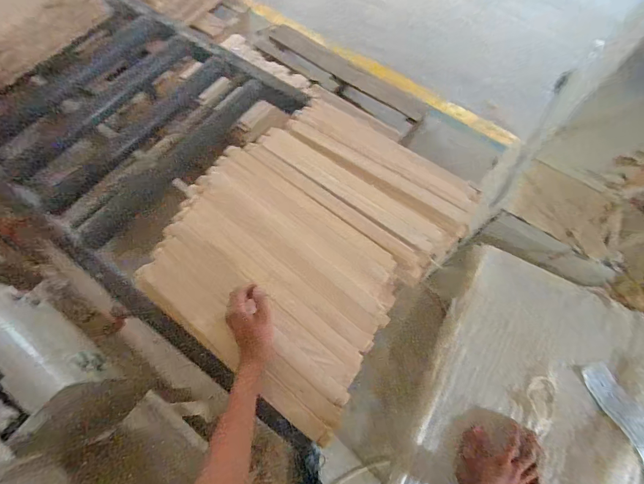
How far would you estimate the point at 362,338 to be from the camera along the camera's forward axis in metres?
0.565

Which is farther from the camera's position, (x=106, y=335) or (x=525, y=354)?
(x=106, y=335)

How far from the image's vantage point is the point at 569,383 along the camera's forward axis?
0.613m

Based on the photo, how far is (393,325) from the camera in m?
1.324

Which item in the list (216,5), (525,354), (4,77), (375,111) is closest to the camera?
(525,354)

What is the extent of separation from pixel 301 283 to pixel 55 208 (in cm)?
69.9

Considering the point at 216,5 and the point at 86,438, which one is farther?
the point at 216,5

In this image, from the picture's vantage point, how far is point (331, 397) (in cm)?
53.7

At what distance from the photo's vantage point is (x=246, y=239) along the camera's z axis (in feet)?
2.026

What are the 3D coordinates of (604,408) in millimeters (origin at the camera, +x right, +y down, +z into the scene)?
(510, 300, 596)

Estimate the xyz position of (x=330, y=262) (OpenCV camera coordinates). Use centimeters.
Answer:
(1.6, 3.8, 62.9)

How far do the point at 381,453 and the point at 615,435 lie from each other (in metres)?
0.849

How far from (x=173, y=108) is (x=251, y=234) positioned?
578 mm

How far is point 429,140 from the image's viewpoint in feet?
5.664

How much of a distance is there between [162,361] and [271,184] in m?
0.857

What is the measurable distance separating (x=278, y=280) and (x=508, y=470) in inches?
19.37

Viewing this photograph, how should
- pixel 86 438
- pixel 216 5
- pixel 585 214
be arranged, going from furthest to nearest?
pixel 216 5 > pixel 585 214 > pixel 86 438

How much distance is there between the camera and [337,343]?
565 millimetres

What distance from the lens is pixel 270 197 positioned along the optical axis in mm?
674

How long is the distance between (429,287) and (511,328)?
0.587 m

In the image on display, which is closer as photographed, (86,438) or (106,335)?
(86,438)

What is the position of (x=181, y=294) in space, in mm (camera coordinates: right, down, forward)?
(-250, 94, 590)

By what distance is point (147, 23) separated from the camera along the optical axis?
110.9 centimetres
